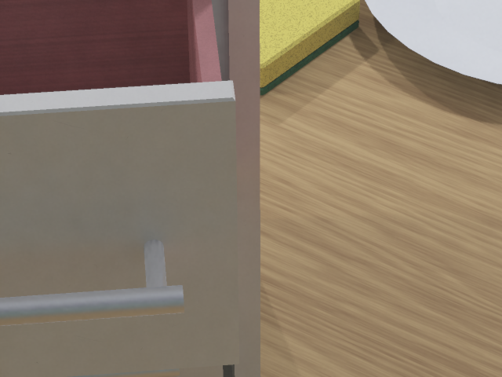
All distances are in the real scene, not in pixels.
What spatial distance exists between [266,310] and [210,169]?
14.24 inches

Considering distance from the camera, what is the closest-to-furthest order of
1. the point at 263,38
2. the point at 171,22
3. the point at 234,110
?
the point at 234,110
the point at 171,22
the point at 263,38

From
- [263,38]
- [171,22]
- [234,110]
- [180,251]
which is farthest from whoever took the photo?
[263,38]

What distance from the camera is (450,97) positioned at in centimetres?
118.8

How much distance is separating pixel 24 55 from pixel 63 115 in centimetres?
18.2

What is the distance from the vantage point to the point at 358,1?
1226 mm

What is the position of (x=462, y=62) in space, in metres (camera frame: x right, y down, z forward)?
(0.140, -0.083, 1.188)

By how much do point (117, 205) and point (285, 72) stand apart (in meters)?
0.507

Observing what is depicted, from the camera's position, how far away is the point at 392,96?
1189mm

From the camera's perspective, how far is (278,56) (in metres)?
1.182

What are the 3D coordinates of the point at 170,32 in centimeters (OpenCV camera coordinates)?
(-3.8, -7.3, 84.4)

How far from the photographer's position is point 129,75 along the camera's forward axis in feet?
2.819

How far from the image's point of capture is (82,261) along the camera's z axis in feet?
2.374

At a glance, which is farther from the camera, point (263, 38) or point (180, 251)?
point (263, 38)

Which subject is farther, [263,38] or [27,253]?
[263,38]

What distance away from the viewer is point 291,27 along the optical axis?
1.201m

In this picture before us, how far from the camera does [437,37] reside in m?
1.217

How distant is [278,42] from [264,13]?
0.032 metres

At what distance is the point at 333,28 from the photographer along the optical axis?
1218 mm

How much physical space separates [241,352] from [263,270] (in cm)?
12.2

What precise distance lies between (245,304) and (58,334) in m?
0.196

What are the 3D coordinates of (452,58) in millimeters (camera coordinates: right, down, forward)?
(134, -86, 1191)
